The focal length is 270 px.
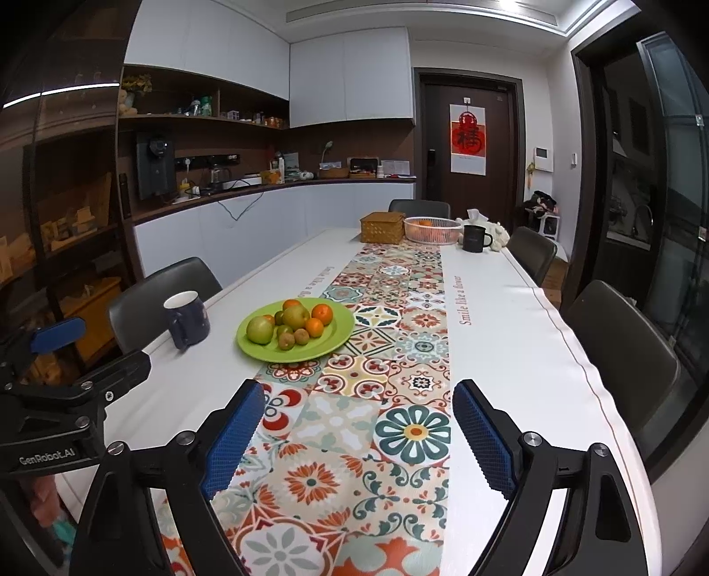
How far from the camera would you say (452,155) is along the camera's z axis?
2.097m

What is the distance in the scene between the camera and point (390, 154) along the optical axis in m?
2.073

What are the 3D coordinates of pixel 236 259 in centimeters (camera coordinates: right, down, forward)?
(-68.8, -25.6, 142.0)

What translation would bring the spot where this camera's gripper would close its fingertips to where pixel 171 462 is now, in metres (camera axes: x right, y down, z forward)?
(-0.057, 0.011, -0.072)

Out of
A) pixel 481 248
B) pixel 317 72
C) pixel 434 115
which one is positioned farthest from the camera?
pixel 434 115

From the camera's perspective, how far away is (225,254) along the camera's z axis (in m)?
1.330

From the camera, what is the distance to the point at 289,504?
0.702 ft

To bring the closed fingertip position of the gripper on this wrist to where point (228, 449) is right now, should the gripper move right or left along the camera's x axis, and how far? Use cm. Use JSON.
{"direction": "left", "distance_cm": 4.5}

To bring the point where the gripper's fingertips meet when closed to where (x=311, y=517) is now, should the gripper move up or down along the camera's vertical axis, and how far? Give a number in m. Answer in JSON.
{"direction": "down", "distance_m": 0.168}

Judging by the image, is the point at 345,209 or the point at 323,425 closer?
the point at 323,425

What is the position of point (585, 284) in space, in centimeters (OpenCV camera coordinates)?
(167.3, -15.5, 149.7)

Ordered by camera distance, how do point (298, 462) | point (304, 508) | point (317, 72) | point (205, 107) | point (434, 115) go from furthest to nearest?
point (434, 115), point (317, 72), point (205, 107), point (298, 462), point (304, 508)

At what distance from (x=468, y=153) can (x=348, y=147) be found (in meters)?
1.079

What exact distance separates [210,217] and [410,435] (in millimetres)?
1328

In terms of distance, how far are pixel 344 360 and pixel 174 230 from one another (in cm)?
104.1

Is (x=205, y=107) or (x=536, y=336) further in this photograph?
(x=205, y=107)

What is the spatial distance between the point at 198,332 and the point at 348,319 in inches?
11.62

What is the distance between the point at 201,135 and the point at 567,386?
7.061 ft

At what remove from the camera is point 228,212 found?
4.249 ft

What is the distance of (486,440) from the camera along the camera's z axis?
3.08 inches

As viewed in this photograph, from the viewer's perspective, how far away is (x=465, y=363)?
40.9 centimetres

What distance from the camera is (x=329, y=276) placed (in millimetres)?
759

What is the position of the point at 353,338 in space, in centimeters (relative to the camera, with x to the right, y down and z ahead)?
(-0.8, 5.9, 48.4)

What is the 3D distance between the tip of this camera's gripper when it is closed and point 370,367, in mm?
291

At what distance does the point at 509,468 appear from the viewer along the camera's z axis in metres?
0.062

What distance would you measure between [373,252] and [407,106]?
146.9 cm

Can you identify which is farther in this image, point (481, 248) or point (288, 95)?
point (288, 95)
